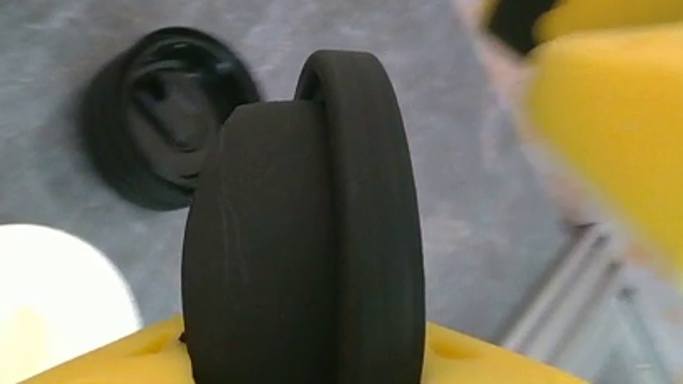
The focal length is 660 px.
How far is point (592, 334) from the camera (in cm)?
58.2
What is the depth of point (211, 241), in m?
0.079
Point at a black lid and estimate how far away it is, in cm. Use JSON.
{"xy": [158, 107], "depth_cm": 33.2}
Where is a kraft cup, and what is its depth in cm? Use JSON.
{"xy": [10, 300], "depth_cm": 22.3}
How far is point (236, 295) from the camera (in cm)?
7.5
